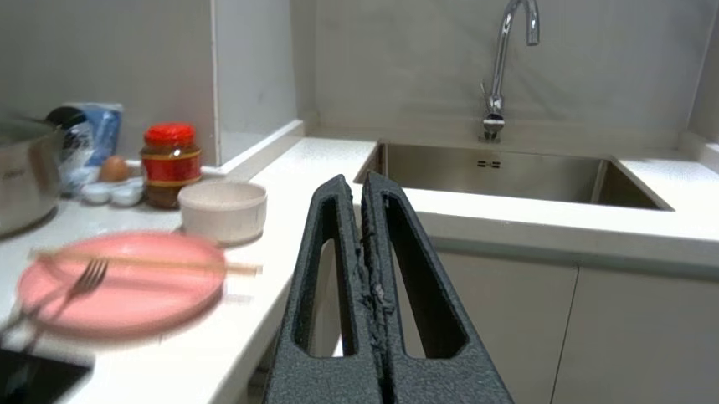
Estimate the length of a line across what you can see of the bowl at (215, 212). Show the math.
Real size ≈ 10.8 cm
Edges: (181, 212), (266, 212)
Size in pixels = 266 - 181 = 85 px
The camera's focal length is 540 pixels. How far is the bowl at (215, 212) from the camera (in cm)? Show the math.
Distance from the camera = focal length × real size / size in pixels = 540 × 10.8 / 85 = 68.6 cm
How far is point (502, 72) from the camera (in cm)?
130.1
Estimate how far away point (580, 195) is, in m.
1.22
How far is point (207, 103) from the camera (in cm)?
83.6
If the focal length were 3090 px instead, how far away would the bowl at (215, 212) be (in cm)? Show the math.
Distance from the camera = focal length × real size / size in pixels = 3090 × 10.8 / 85 = 392.6 cm
